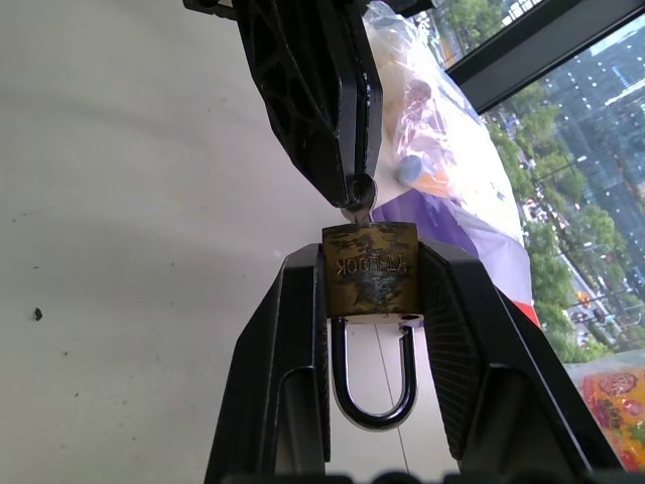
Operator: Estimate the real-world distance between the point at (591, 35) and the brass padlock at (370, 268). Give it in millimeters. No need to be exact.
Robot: Approximately 825 mm.
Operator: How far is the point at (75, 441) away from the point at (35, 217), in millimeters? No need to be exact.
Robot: Approximately 100 mm.
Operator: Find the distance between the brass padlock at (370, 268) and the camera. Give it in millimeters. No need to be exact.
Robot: Approximately 93 mm.
